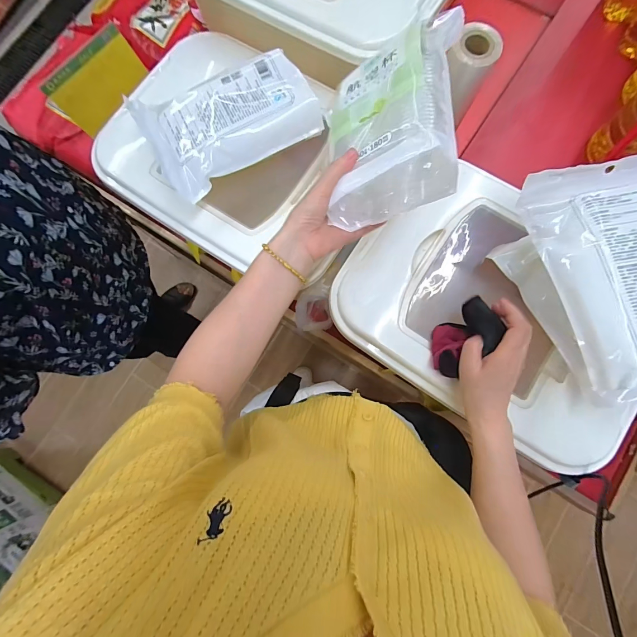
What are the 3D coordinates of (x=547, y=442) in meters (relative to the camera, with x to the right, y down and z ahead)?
(0.313, 0.170, 0.449)

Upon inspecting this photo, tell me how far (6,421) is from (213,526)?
0.493 meters

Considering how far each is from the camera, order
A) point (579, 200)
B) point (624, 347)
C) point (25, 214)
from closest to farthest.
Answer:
point (624, 347) < point (579, 200) < point (25, 214)

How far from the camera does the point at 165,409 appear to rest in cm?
31.0

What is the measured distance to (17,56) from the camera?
1.663m

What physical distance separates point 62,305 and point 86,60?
48.9 cm

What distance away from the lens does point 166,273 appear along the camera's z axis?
1517 millimetres

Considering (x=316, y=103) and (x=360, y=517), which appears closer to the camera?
(x=360, y=517)

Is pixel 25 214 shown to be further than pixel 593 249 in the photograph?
Yes

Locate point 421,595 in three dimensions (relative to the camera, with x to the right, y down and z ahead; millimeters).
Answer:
(67, 179, 212)

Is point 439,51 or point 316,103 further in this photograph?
point 316,103

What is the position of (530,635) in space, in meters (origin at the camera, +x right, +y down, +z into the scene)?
(0.136, 0.203, 0.210)

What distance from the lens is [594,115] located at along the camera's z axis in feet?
1.983

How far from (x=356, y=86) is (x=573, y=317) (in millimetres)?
363

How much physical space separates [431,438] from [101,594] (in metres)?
0.435

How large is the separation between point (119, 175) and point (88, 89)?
28.0cm

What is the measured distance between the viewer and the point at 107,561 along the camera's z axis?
0.583 ft

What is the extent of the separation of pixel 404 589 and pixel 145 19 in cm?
115.9

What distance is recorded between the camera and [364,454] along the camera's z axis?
1.137ft

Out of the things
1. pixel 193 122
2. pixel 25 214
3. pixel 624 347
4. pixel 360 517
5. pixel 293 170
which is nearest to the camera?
pixel 360 517

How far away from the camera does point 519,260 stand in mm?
447

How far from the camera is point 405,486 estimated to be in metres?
0.322

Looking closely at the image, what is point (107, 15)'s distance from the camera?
82.5 cm
